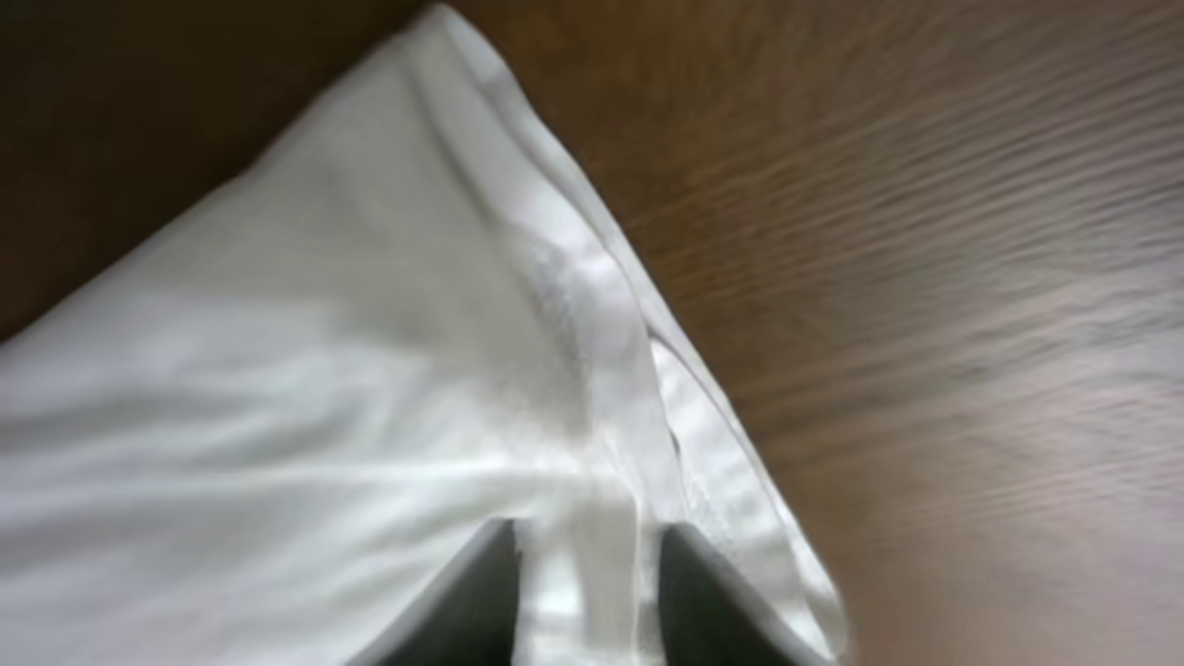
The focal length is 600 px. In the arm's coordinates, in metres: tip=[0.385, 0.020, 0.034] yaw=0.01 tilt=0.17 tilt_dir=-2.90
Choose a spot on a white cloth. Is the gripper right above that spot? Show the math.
White cloth: at (380, 363)
Spot straight below the gripper: (618, 405)
Offset right in the picture ≈ -0.056 m
Offset up in the picture ≈ 0.005 m
Picture right, in the arm's axes = (cos(yaw), sin(yaw)) = (cos(0.01), sin(0.01)) = (1.000, 0.010)
Picture up, in the arm's axes = (-sin(yaw), cos(yaw)) = (-0.010, 1.000)
Move = offset right * picture right + offset up * picture up = -0.056 * (1.000, 0.010) + 0.005 * (-0.010, 1.000) = (-0.056, 0.004) m
Target = tip + move = (0.385, 0.020) + (-0.056, 0.004) = (0.329, 0.024) m
Length of the move = sqrt((-0.056)^2 + 0.004^2) = 0.056 m
Lined up (within 0.02 m)? 0.056 >= 0.02, so no
